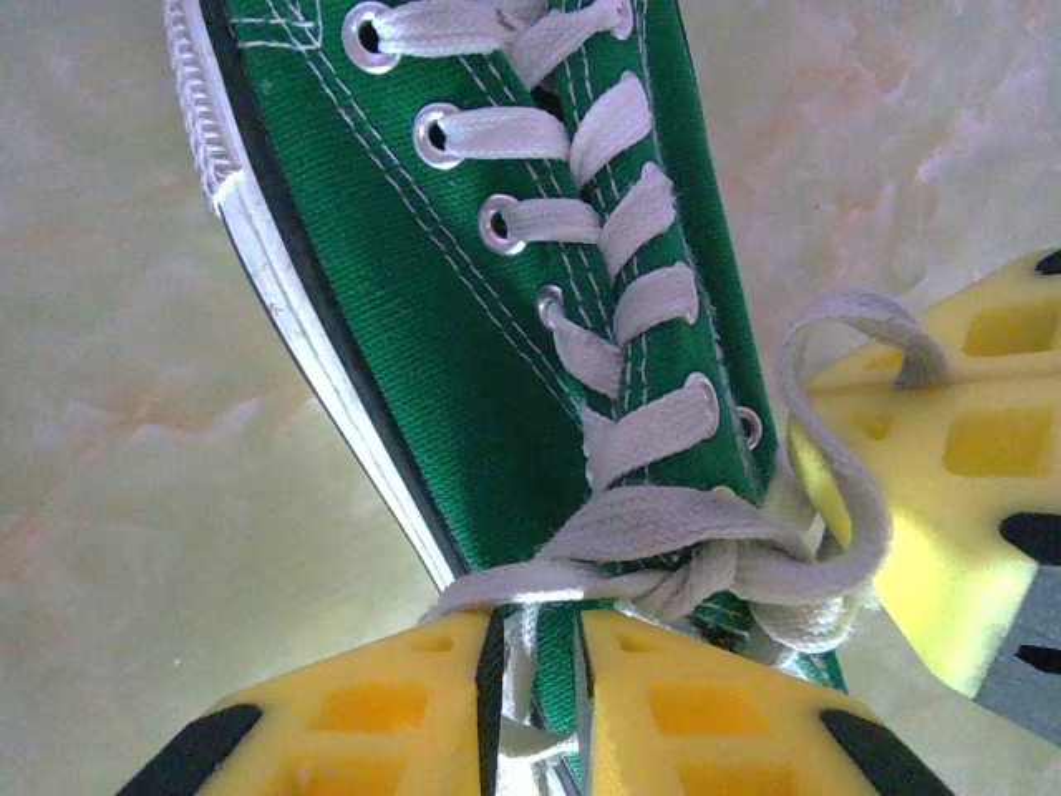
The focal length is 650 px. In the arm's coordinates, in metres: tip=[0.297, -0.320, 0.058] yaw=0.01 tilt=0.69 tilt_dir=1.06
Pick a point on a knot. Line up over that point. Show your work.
Knot: at (707, 571)
Going straight down, the gripper lands at: (537, 601)
Gap right in the picture ~ 0.015 m
Gap up in the picture ~ 0.007 m
Picture right, in the arm's axes = (cos(yaw), sin(yaw)) = (cos(0.01), sin(0.01)) = (1.000, 0.010)
Picture up, in the arm's axes = (-sin(yaw), cos(yaw)) = (-0.010, 1.000)
Move = gap right * picture right + gap up * picture up = 0.015 * (1.000, 0.010) + 0.007 * (-0.010, 1.000) = (0.015, 0.007) m
Goal = tip + move = (0.297, -0.320) + (0.015, 0.007) = (0.312, -0.313) m
Distance to move = sqrt(0.015**2 + 0.007**2) = 0.017 m
Lined up before the move (within 0.02 m)? 0.017 < 0.02, so yes
